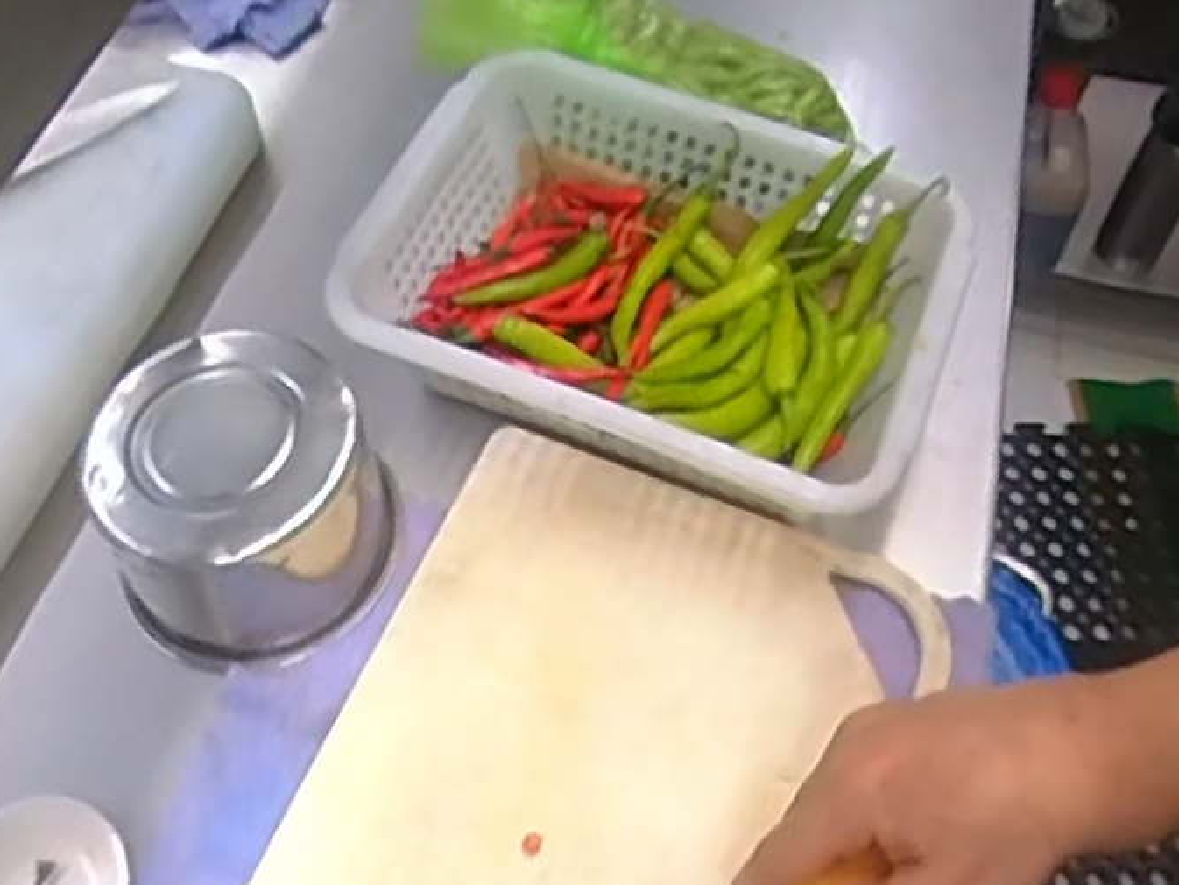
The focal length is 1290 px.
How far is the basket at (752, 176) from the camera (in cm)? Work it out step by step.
Edge pixels: (378, 188), (940, 375)
Actual span ≈ 28.5 cm
Span in pixels = sqrt((940 - 378)^2 + (375 - 188)^2) = 592 px
Depth = focal length * actual span / span in pixels = 1290 * 28.5 / 592 = 62.1 cm
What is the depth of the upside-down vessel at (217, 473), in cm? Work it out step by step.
Edge pixels: (236, 330), (236, 658)
Actual span ≈ 13.7 cm
Span in pixels = 658 - 330 = 328 px
Depth = focal length * actual span / span in pixels = 1290 * 13.7 / 328 = 53.9 cm
